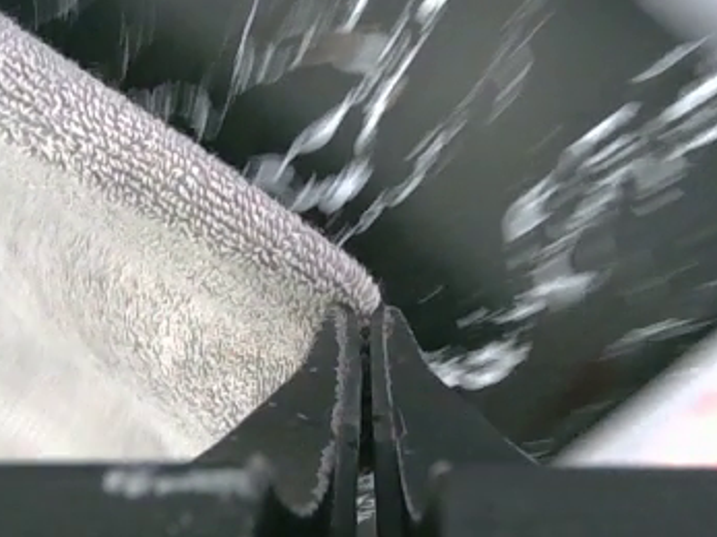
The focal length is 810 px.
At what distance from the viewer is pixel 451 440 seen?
8.7cm

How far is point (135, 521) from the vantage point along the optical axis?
0.034 metres

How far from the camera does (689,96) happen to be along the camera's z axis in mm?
385

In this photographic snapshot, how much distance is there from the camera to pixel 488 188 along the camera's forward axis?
1.230 feet

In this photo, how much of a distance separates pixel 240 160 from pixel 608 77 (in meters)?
0.180

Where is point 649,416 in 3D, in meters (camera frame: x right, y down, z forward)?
(0.107, 0.054, 0.297)

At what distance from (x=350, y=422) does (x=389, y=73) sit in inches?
11.80

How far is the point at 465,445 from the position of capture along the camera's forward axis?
85 mm

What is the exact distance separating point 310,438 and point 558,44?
33.5 centimetres

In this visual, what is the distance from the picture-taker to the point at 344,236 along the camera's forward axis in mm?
368

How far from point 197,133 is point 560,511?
0.349 m

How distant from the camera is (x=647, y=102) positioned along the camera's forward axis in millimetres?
383

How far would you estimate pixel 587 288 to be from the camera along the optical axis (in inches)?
14.82

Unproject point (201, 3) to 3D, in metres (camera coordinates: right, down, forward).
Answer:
(-0.072, -0.123, 0.368)

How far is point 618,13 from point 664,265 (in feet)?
0.407

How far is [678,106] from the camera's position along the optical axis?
38.5 centimetres

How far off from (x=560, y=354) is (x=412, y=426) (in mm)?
297

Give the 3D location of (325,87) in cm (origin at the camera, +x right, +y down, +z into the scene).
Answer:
(-1.5, -8.4, 37.1)
